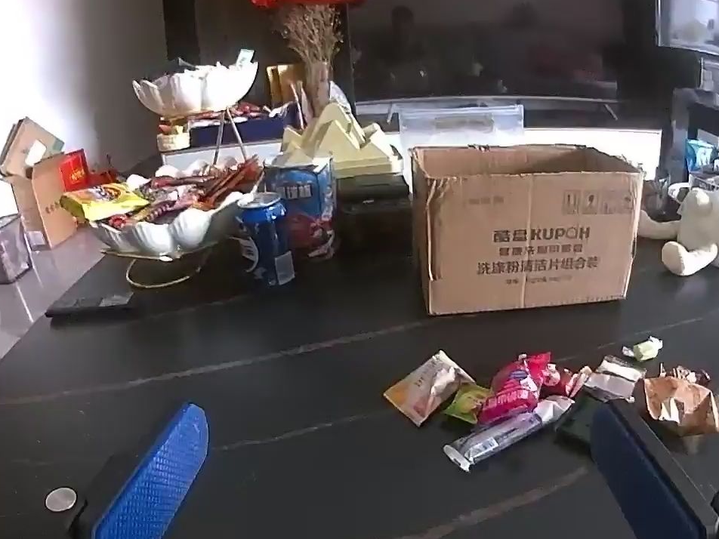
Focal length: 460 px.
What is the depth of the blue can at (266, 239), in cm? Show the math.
Actual size ≈ 6.0 cm
Edges: (239, 243), (289, 236)
Size in pixels = √((289 - 239)² + (243 - 236)²) = 50 px
Depth = focal length × actual size / size in pixels = 460 × 6.0 / 50 = 55.2 cm
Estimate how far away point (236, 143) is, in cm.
157.1
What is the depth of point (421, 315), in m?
0.497
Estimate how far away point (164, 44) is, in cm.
331.3
